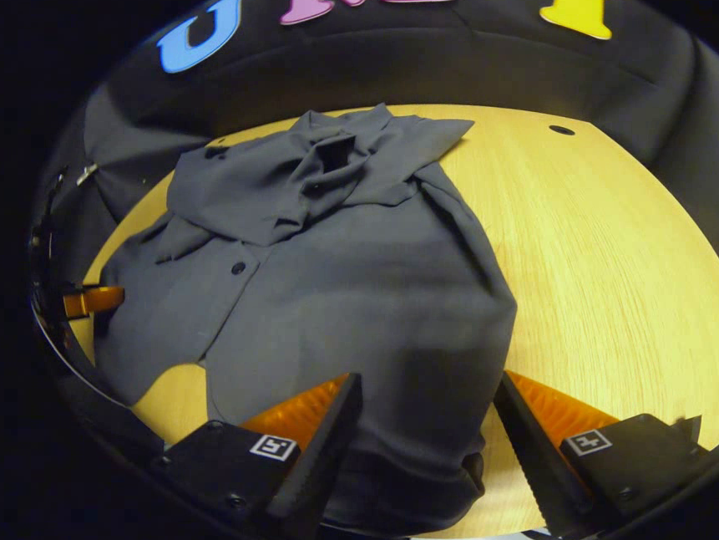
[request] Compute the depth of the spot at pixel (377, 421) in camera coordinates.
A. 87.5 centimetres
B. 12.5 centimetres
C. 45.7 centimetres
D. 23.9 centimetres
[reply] B
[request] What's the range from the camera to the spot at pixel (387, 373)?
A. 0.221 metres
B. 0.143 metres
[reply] B
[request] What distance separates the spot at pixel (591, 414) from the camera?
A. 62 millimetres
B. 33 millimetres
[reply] A
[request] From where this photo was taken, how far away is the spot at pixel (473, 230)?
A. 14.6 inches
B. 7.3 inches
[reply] B
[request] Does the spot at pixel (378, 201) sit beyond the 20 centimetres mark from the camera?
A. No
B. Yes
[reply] B
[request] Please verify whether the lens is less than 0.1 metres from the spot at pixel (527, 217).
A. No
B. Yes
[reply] A
